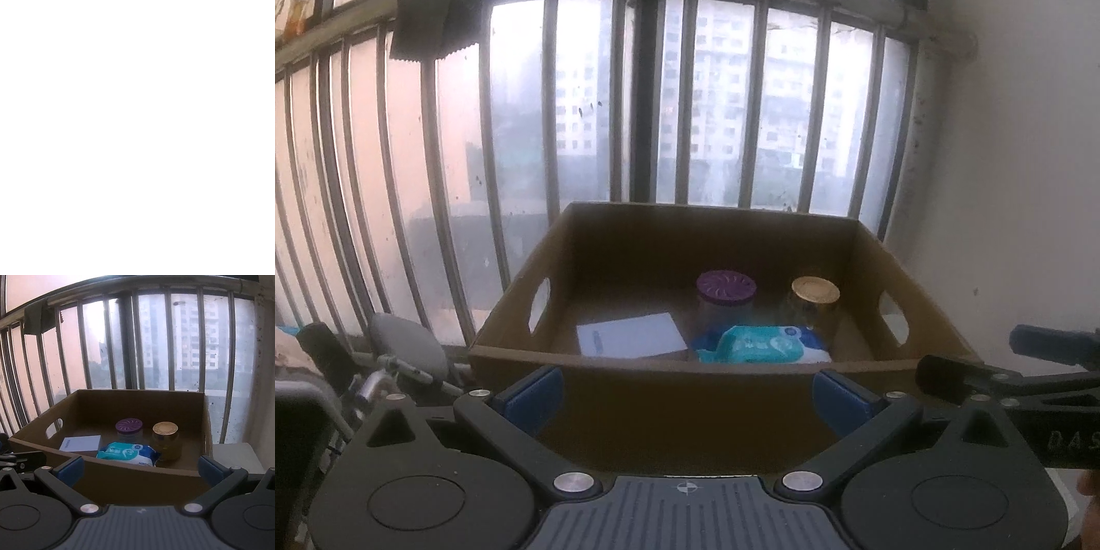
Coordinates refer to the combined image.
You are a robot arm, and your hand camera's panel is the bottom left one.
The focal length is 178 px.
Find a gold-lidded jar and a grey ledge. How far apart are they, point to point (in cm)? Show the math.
Gold-lidded jar: pixel (165, 440), depth ≈ 37.0 cm
Grey ledge: pixel (236, 457), depth ≈ 37.3 cm
Difference across the image ≈ 18.1 cm
Depth difference = 37.3 - 37.0 = 0.3 cm
Distance = √(difference across the image² + depth difference²) = √(18.1² + 0.3²) = 18.1 cm
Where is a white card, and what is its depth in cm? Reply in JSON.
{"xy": [80, 443], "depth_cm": 40.2}
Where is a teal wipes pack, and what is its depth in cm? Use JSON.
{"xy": [129, 452], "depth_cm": 33.1}
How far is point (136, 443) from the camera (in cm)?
42.5
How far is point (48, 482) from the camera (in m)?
0.07
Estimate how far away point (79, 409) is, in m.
0.53
